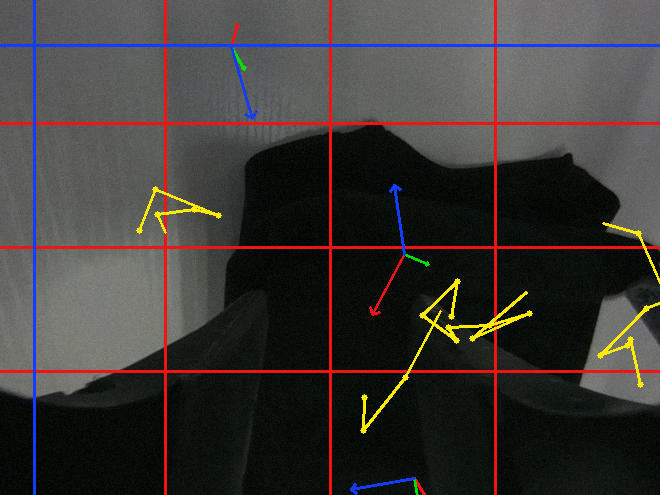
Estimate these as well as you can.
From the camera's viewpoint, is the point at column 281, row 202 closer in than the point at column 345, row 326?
Yep
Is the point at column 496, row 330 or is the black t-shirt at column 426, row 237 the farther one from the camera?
The point at column 496, row 330
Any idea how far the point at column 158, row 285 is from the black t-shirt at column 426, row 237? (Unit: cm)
12.7 centimeters
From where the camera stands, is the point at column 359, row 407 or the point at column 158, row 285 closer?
The point at column 158, row 285
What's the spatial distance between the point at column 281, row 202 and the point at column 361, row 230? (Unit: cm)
4.2 centimeters
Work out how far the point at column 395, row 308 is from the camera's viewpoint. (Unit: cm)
23.5 centimeters
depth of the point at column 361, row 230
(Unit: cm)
20.8 centimeters
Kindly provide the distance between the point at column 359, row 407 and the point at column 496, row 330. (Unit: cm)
10.2 centimeters
